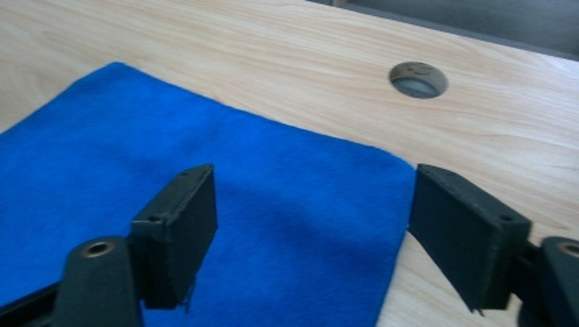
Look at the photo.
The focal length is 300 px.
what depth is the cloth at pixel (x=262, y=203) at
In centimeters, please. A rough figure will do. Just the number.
19
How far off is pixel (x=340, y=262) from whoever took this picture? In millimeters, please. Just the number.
164
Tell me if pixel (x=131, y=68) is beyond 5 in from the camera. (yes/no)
yes
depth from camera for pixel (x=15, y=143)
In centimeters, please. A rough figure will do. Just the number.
23
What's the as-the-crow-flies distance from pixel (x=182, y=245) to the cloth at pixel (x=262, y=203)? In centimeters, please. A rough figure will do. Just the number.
12
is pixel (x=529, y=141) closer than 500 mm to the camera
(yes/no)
yes
